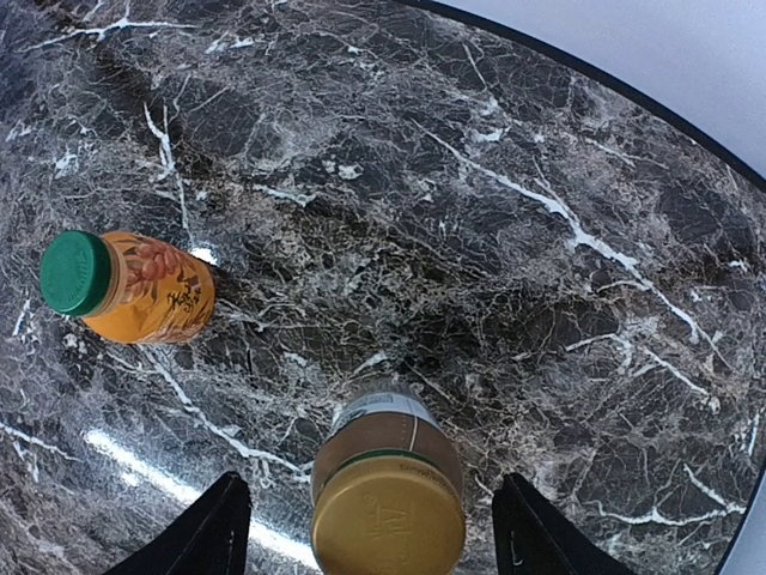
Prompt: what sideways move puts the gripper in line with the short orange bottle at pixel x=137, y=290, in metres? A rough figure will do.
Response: Left 0.12 metres.

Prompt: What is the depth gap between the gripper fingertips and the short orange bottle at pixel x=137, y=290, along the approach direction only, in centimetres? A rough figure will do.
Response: 10 centimetres.

